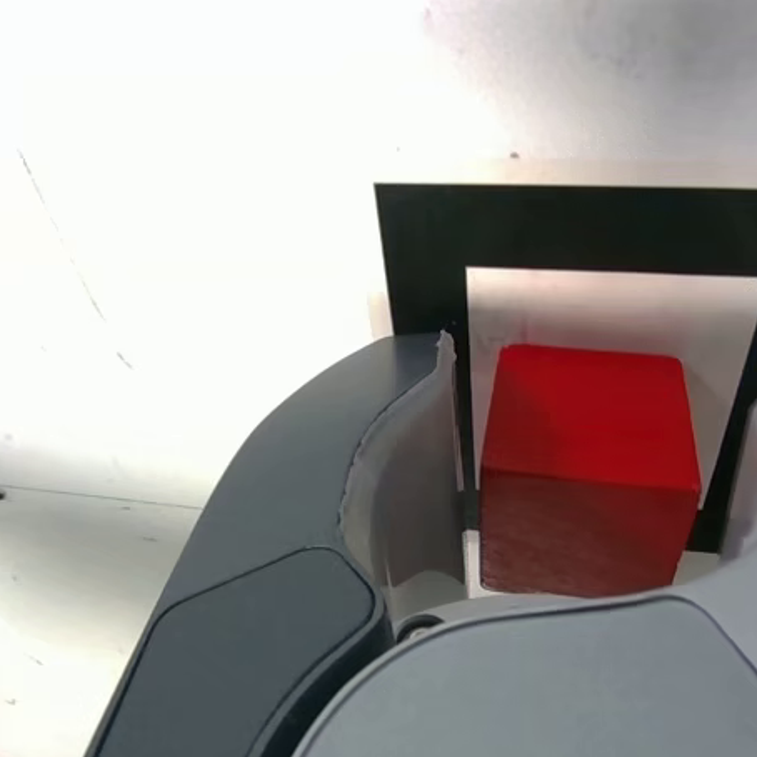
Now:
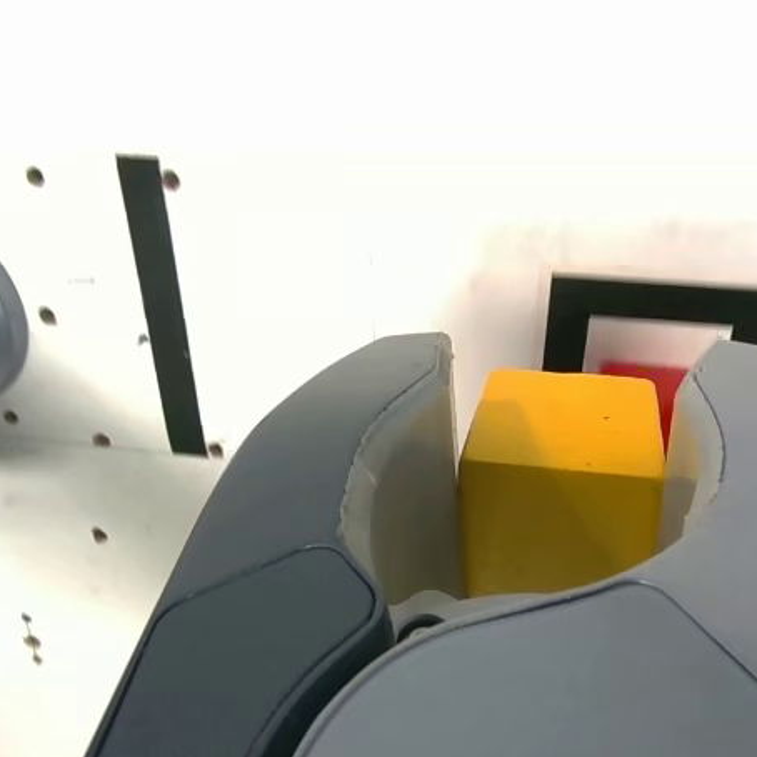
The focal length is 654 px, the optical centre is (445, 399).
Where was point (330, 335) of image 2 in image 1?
[31, 313]
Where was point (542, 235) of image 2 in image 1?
[333, 98]
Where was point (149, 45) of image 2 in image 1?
out of view
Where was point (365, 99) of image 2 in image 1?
out of view
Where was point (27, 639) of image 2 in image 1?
out of view
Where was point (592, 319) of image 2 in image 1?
[472, 268]
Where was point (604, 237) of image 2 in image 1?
[467, 91]
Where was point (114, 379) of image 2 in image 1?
out of view
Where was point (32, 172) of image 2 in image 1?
out of view
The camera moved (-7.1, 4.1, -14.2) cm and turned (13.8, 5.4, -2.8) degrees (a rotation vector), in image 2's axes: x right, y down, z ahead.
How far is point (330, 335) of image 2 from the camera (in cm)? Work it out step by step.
Same point in image 1: (31, 313)
Lens distortion: small
Corrected for the turn = (31, 313) rotated by (-13.8, -5.4, 2.8) degrees = (-57, 448)
Disparity in x = -57 − 330 = -387 px
Pixels from centre = -57 − 445 = -502 px
Depth = (focal length × move right − pixels from centre × move ahead) ÷ disparity = (654 × (-7.1) − (-502) × (-14.2)) ÷ (-387) = (-4643.4 − 7128.4) ÷ (-387) = -11771.8 ÷ (-387) = 30.4 cm
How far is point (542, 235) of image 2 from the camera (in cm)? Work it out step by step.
Same point in image 1: (333, 98)
Lens distortion: small
Corrected for the turn = (333, 98) rotated by (-13.8, -5.4, 2.8) degrees = (290, 263)
Disparity in x = 290 − 542 = -252 px
Pixels from centre = 290 − 445 = -155 px
Depth = (focal length × move right − pixels from centre × move ahead) ÷ disparity = (654 × (-7.1) − (-155) × (-14.2)) ÷ (-252) = (-4643.4 − 2201) ÷ (-252) = -6844.4 ÷ (-252) = 27.2 cm
